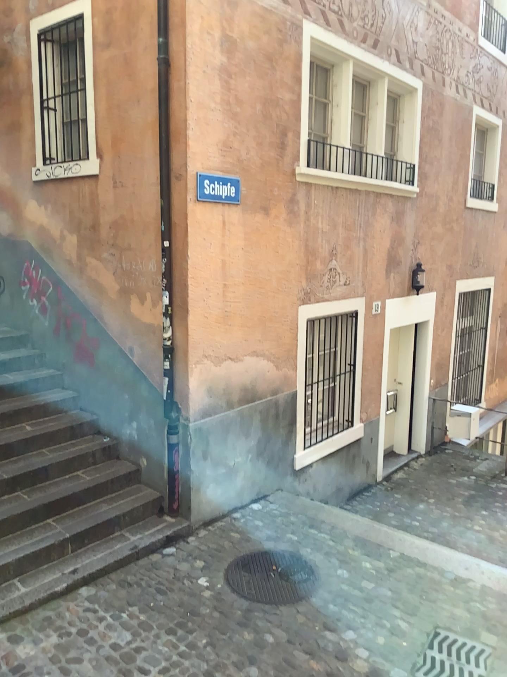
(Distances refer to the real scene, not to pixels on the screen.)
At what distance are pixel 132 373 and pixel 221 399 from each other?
83 centimetres

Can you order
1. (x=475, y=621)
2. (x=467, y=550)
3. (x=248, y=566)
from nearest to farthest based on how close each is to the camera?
(x=475, y=621), (x=248, y=566), (x=467, y=550)

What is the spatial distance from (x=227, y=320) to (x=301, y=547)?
1978 millimetres

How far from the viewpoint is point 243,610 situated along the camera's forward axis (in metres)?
3.75

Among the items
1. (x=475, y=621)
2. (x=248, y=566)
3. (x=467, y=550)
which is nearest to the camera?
(x=475, y=621)

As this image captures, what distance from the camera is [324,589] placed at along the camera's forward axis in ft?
13.2

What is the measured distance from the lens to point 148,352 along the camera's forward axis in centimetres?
483

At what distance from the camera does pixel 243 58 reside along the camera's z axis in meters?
4.59

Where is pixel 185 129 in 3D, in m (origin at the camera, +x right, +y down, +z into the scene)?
(-0.53, -1.57, 4.27)

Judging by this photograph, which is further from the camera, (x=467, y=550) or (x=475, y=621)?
(x=467, y=550)

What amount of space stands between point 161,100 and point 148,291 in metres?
1.49

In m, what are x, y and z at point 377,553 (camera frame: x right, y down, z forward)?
(0.99, 1.74, 4.51)

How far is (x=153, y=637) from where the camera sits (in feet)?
11.4

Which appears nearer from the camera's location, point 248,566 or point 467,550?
point 248,566

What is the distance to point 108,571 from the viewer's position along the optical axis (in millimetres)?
4137

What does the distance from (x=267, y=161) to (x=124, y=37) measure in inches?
59.7

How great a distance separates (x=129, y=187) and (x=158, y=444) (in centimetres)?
221

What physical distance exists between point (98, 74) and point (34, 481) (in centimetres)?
342

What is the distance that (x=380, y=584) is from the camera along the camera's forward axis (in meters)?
4.10

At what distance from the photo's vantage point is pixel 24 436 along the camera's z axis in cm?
494

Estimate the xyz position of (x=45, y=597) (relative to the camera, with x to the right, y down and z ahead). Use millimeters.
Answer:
(-1412, 1757, 3781)

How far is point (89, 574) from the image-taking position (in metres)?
4.04
